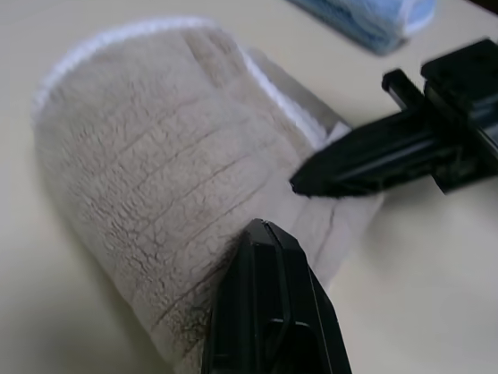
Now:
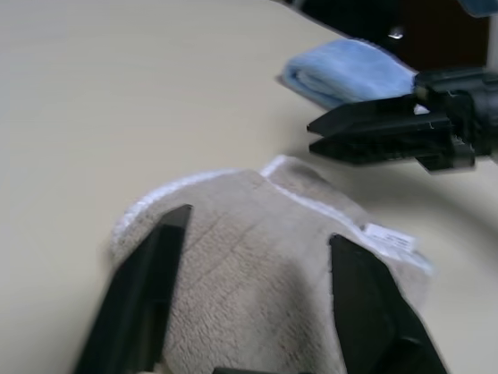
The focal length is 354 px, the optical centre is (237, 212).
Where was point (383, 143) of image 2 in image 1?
moved
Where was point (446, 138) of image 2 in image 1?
moved
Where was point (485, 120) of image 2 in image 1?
moved
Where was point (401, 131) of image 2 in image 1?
moved
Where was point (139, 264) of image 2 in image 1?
on the gripper
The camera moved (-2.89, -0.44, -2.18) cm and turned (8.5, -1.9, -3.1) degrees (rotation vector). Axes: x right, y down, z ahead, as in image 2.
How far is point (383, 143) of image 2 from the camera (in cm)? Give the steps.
In image 1: it moved, so can't triangulate
Depth by eye ≈ 21.7 cm
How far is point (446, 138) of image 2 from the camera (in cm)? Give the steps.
In image 1: it moved, so can't triangulate
Depth by eye ≈ 20.5 cm
